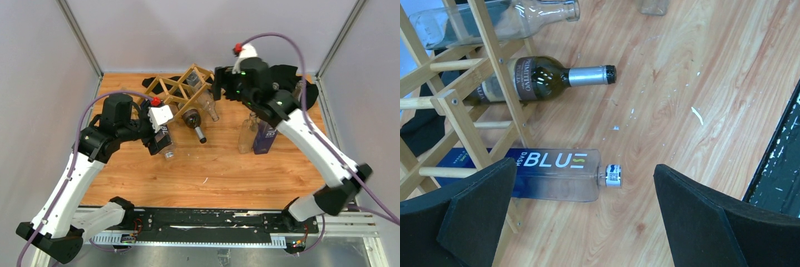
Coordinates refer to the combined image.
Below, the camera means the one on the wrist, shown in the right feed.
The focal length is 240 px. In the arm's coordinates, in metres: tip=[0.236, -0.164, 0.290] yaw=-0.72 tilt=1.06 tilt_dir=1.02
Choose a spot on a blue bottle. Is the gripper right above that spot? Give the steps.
Blue bottle: pixel (557, 167)
Going straight down, the gripper lands at: (631, 173)
Error right in the image ≈ -0.094 m
Error up in the image ≈ 0.005 m
Image right, in the arm's axes = (cos(yaw), sin(yaw)) = (cos(-0.72), sin(-0.72)) = (0.752, -0.659)
Image up, in the arm's axes = (-sin(yaw), cos(yaw)) = (0.659, 0.752)
Move = error right × image right + error up × image up = -0.094 × (0.752, -0.659) + 0.005 × (0.659, 0.752) = (-0.067, 0.066) m
New position = tip + move = (0.236, -0.164) + (-0.067, 0.066) = (0.169, -0.098) m
Distance to move = √((-0.067)² + 0.066²) = 0.094 m
Lined up (within 0.02 m)? 0.094 ≥ 0.02, so no
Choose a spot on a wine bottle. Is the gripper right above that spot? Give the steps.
Wine bottle: pixel (537, 80)
Going straight down, the gripper lands at: (631, 173)
Error right in the image ≈ -0.126 m
Error up in the image ≈ 0.133 m
Image right, in the arm's axes = (cos(yaw), sin(yaw)) = (cos(-0.72), sin(-0.72)) = (0.752, -0.659)
Image up, in the arm's axes = (-sin(yaw), cos(yaw)) = (0.659, 0.752)
Move = error right × image right + error up × image up = -0.126 × (0.752, -0.659) + 0.133 × (0.659, 0.752) = (-0.007, 0.183) m
New position = tip + move = (0.236, -0.164) + (-0.007, 0.183) = (0.229, 0.019) m
Distance to move = √((-0.007)² + 0.183²) = 0.183 m
Lined up (within 0.02 m)? 0.183 ≥ 0.02, so no
